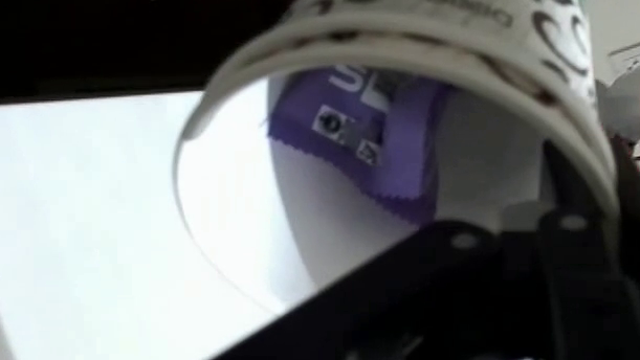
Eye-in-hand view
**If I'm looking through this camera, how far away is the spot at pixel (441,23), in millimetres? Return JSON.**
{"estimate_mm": 132}

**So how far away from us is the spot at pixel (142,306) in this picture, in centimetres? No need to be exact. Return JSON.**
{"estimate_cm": 45}

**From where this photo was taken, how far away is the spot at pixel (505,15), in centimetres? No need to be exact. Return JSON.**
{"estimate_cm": 14}

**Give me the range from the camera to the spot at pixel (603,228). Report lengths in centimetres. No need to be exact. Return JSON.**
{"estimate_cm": 12}

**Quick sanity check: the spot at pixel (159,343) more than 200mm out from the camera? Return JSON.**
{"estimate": true}

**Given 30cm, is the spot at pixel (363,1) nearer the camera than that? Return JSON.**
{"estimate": true}

